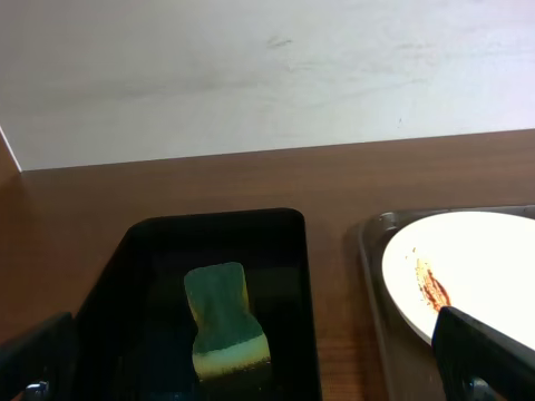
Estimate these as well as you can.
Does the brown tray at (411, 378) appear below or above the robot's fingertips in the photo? In the photo, the brown tray at (411, 378) is below the robot's fingertips.
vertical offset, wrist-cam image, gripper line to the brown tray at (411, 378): It's 14.3 cm down.
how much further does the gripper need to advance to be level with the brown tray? Approximately 9.6 cm.
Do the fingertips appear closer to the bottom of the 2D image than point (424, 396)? No.
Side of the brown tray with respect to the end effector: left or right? Pretty sure it's right.
